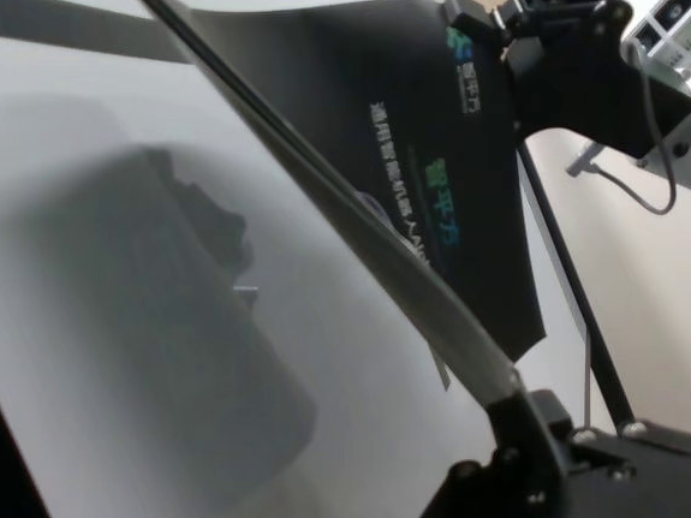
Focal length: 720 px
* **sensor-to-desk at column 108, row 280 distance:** 0.192 m.
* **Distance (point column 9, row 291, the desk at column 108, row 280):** 0.032 m.
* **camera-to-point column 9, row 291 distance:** 0.162 m.
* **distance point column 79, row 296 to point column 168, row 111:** 0.088 m.
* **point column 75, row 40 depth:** 0.211 m.
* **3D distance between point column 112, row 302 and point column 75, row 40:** 0.078 m.
